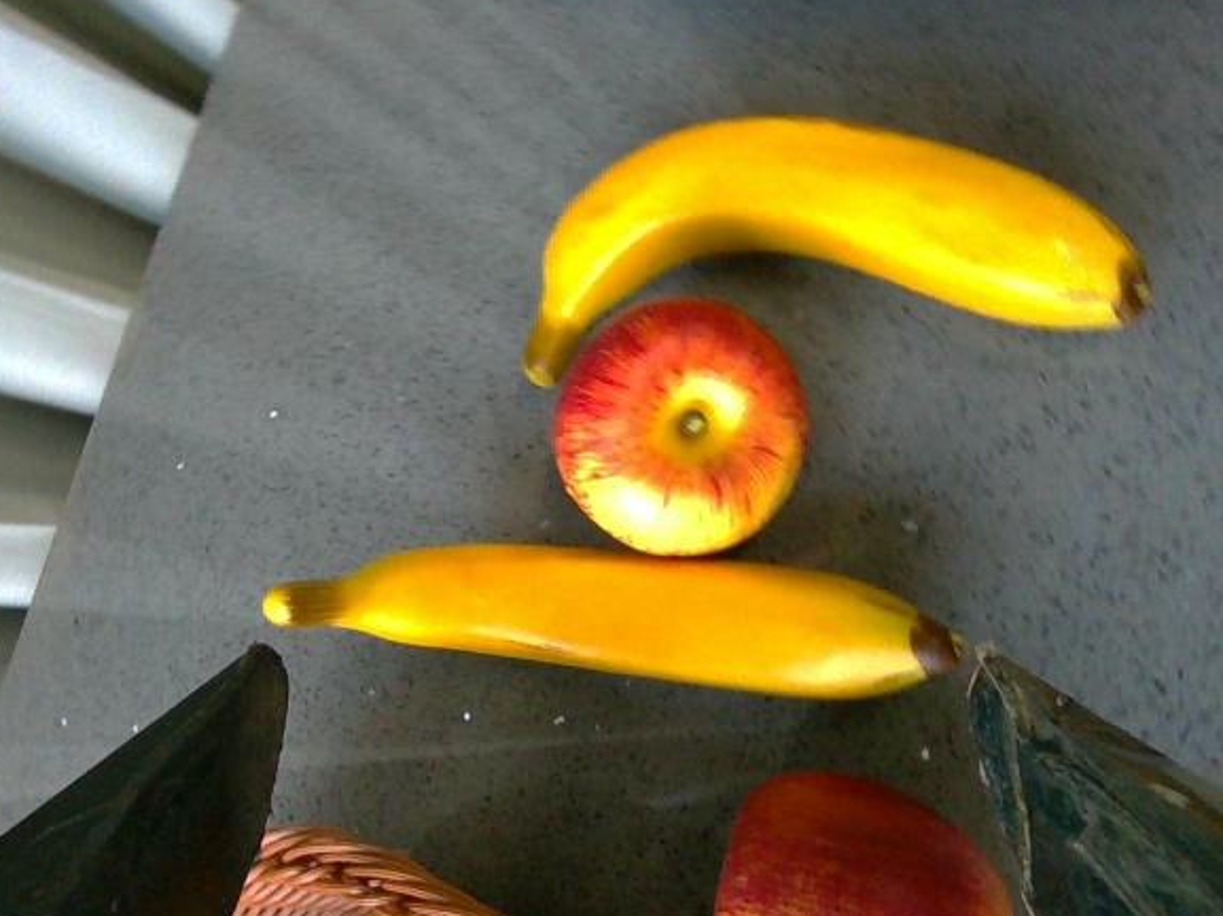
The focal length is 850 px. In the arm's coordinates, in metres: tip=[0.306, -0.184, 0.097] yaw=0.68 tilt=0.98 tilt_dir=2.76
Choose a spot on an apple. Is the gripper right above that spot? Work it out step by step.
Apple: pixel (863, 891)
Going straight down, the gripper lands at: (919, 726)
Offset right in the picture ≈ -0.002 m
Offset up in the picture ≈ -0.036 m
Picture right, in the arm's axes = (cos(yaw), sin(yaw)) = (cos(0.68), sin(0.68)) = (0.778, 0.629)
Picture up, in the arm's axes = (-sin(yaw), cos(yaw)) = (-0.629, 0.778)
Move = offset right · picture right + offset up · picture up = -0.002 · (0.778, 0.629) + (-0.036) · (-0.629, 0.778) = (0.021, -0.029) m
Goal = tip + move = (0.306, -0.184) + (0.021, -0.029) = (0.327, -0.213) m
Distance to move = √(0.021² + (-0.029)²) = 0.036 m
Lined up (within 0.02 m)? 0.036 ≥ 0.02, so no
